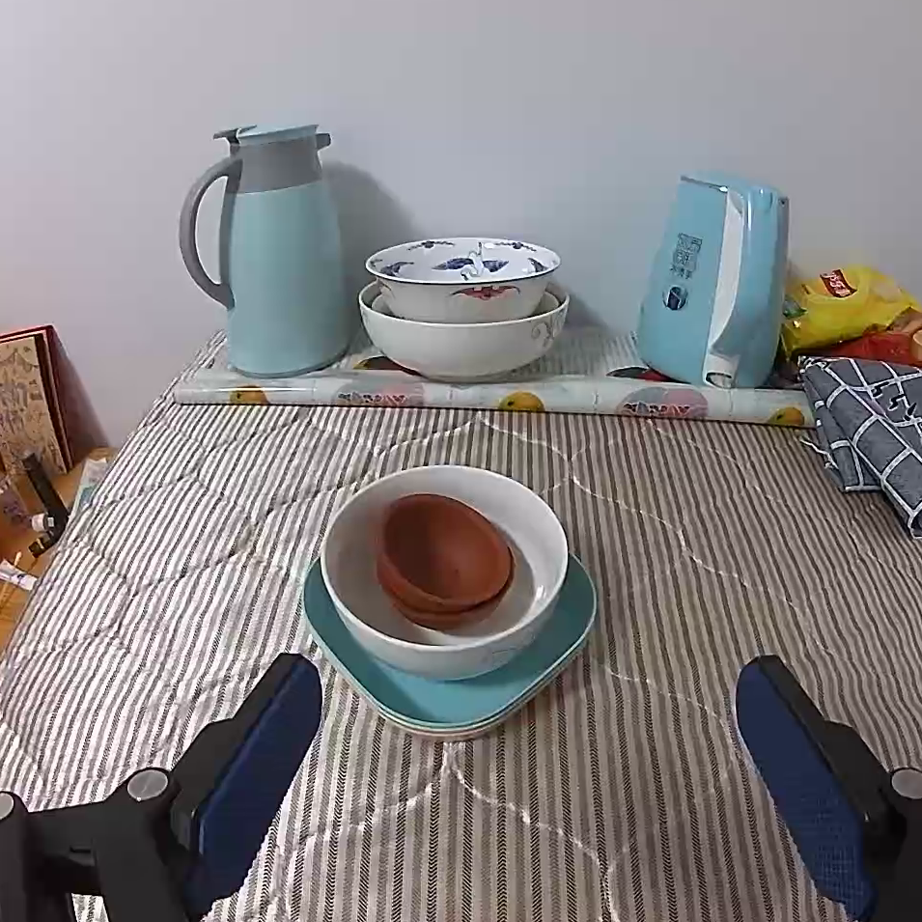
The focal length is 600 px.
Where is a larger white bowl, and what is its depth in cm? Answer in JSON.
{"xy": [461, 338], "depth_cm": 45.9}
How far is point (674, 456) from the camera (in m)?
0.477
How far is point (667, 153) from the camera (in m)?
0.538
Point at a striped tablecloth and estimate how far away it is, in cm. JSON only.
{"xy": [635, 845], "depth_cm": 24.8}
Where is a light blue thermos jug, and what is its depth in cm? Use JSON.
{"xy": [273, 251], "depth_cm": 45.6}
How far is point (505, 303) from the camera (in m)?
0.475
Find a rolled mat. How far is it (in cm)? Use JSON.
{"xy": [490, 396], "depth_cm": 49.5}
